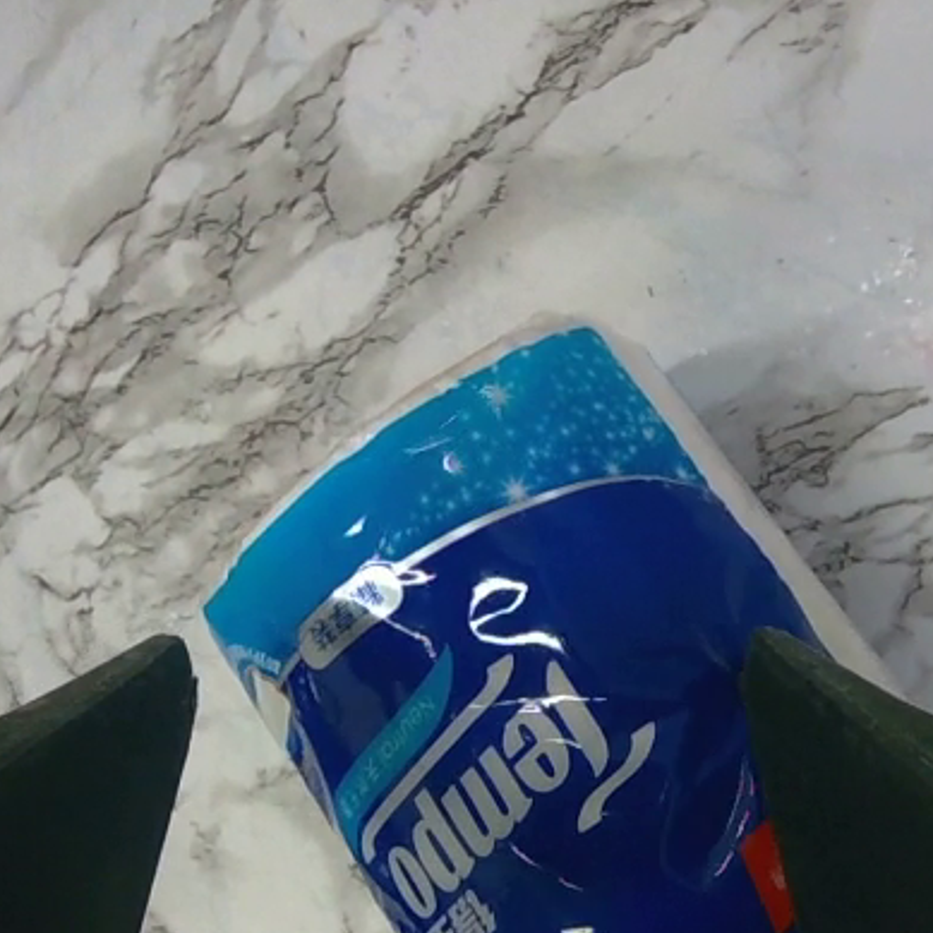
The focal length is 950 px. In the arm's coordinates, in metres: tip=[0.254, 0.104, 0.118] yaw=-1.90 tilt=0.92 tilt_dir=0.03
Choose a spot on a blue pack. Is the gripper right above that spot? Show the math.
Blue pack: pixel (504, 610)
Going straight down, the gripper lands at: (464, 657)
Error right in the image ≈ 0.007 m
Error up in the image ≈ 0.008 m
Image right, in the arm's axes = (cos(yaw), sin(yaw)) = (cos(-1.90), sin(-1.90)) = (-0.323, -0.946)
Image up, in the arm's axes = (-sin(yaw), cos(yaw)) = (0.946, -0.323)
Move = error right × image right + error up × image up = 0.007 × (-0.323, -0.946) + 0.008 × (0.946, -0.323) = (0.005, -0.009) m
Goal = tip + move = (0.254, 0.104) + (0.005, -0.009) = (0.259, 0.095) m
Length of the move = √(0.005² + (-0.009)²) = 0.010 m
Lined up (within 0.02 m)? 0.010 < 0.02, so yes
